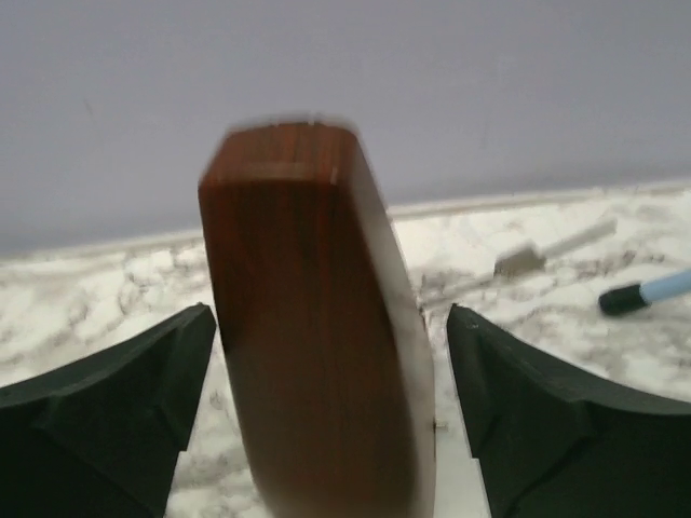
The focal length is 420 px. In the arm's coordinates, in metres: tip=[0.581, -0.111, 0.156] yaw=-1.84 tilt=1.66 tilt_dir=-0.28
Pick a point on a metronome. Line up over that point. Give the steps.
Metronome: at (308, 324)
Spot straight below the gripper: (329, 317)
Error right in the picture: about -0.003 m
Error up in the picture: about -0.020 m
Picture right, in the arm's axes = (cos(yaw), sin(yaw)) = (cos(-1.84), sin(-1.84)) = (-0.266, -0.964)
Picture up, in the arm's axes = (-sin(yaw), cos(yaw)) = (0.964, -0.266)
Move = error right * picture right + error up * picture up = -0.003 * (-0.266, -0.964) + (-0.020) * (0.964, -0.266) = (-0.018, 0.008) m
Goal = tip + move = (0.581, -0.111) + (-0.018, 0.008) = (0.563, -0.103) m
Length of the move = sqrt((-0.018)^2 + 0.008^2) = 0.01970 m
Already lined up (within 0.02 m)? 0.01970 < 0.02, so yes
